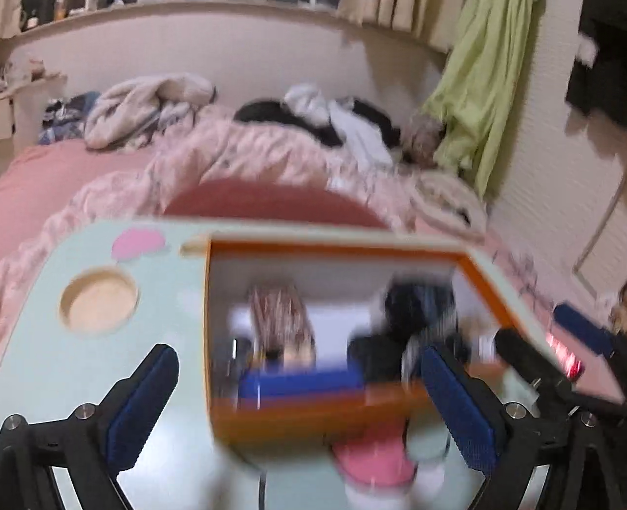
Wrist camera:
more remote of the orange box @ (330, 412) and pixel (338, 163) = pixel (338, 163)
distance camera to pixel (438, 71) = 47 inches
nearest to cam (pixel (527, 363)|pixel (114, 293)) = pixel (527, 363)
straight-line distance pixel (476, 285) to the orange box @ (330, 412) = 8 inches
pixel (133, 307) range from camera = 9 inches
pixel (339, 329) distance from lens = 10 inches
Euclidean distance pixel (527, 363) to pixel (338, 163) = 29 inches
camera-to-pixel (476, 285) distance = 10 inches
